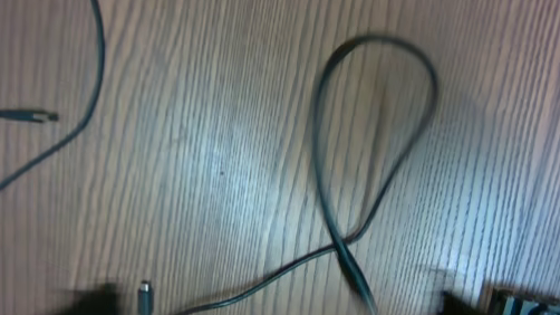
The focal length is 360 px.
| the surface at (257,31) camera range | 11.6 inches |
| viewer distance to the surface at (311,140) | 11.8 inches |
| the surface at (446,194) z distance from camera | 11.8 inches |
| camera range to the surface at (75,130) | 12.1 inches |
| the surface at (80,78) camera depth | 12.0 inches |
| camera depth of the surface at (198,36) | 11.7 inches |
